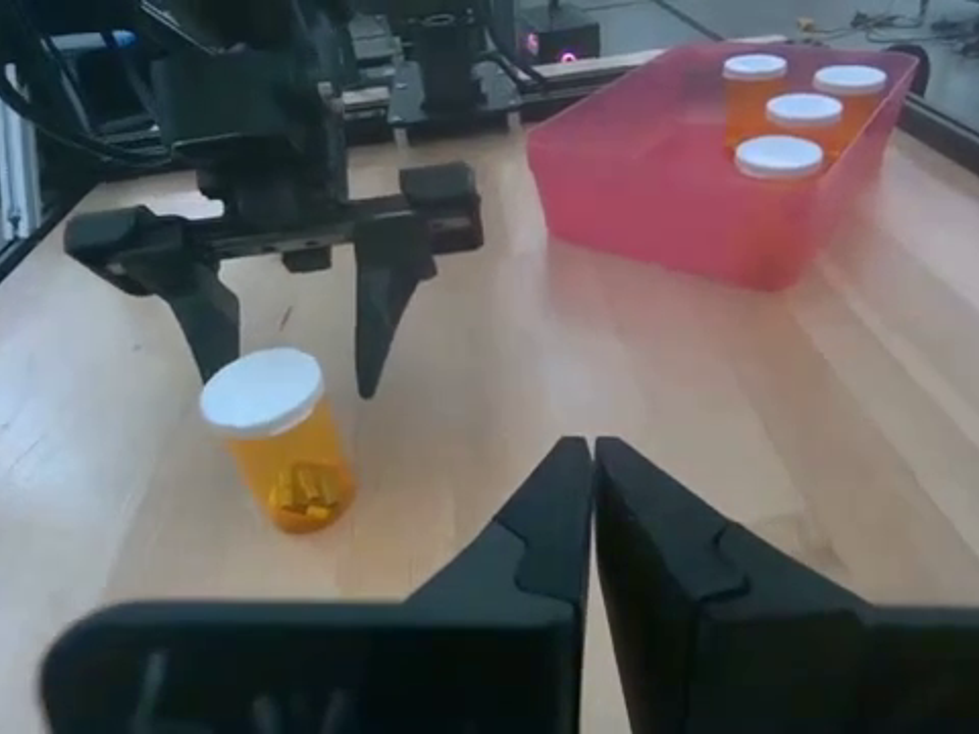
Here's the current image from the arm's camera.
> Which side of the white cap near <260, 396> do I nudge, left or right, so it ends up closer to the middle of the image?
Left.
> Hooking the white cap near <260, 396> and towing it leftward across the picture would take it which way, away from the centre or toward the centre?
Away from the centre.
